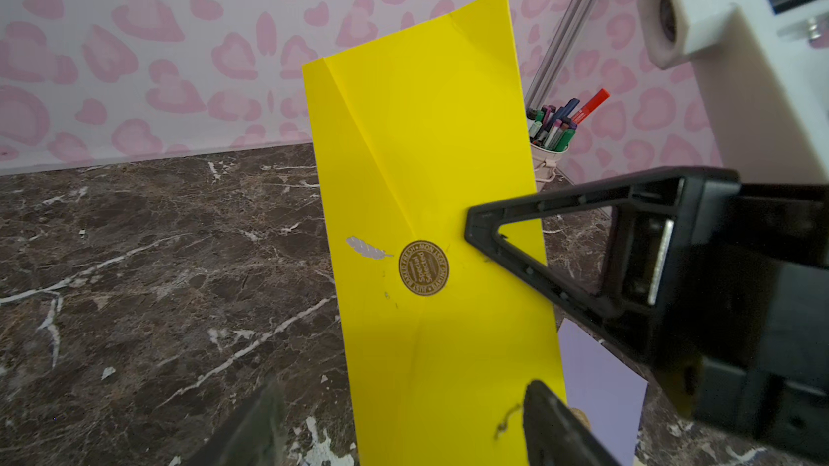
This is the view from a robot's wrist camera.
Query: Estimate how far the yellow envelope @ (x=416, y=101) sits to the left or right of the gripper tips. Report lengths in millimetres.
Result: 7 to the right
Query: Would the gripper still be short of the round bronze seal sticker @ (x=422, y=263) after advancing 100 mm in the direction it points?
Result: no
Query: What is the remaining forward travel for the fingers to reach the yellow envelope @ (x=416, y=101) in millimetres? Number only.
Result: 89
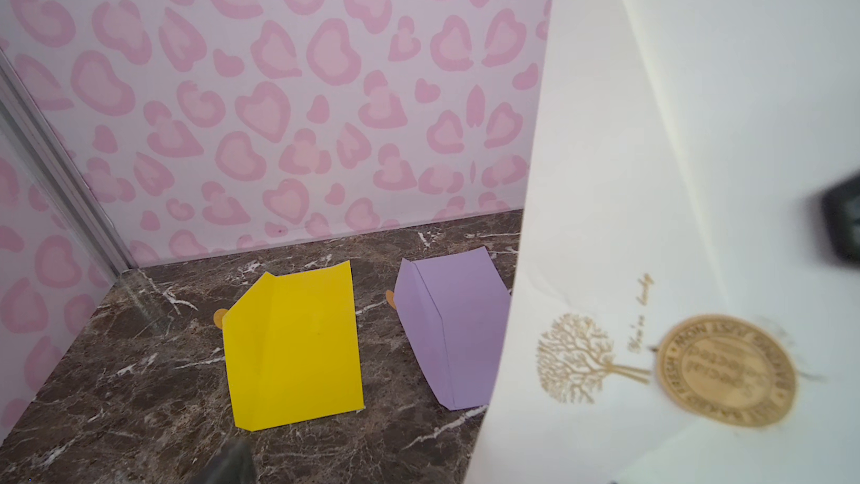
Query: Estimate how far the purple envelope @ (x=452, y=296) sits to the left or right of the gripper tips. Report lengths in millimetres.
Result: 71 to the right
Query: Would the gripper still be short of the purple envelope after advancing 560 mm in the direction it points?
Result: no
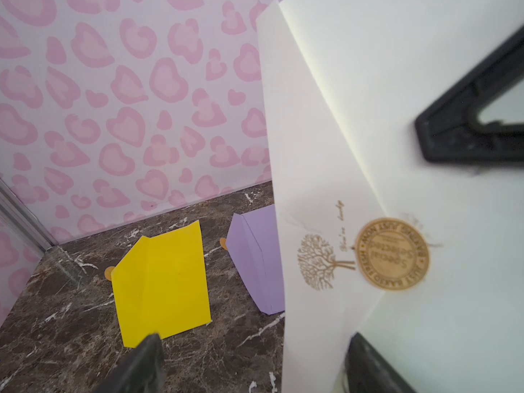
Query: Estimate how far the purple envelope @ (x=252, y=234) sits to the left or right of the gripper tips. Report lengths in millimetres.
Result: 3 to the right
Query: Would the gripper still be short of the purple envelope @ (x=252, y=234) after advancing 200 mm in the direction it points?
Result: yes
